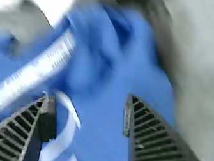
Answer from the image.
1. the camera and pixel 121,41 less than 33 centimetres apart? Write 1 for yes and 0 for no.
1
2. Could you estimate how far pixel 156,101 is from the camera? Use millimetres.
201
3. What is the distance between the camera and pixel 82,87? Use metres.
0.208
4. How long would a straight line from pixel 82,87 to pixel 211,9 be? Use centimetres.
13.4
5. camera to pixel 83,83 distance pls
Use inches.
8.1
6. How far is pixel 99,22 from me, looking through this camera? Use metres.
0.208
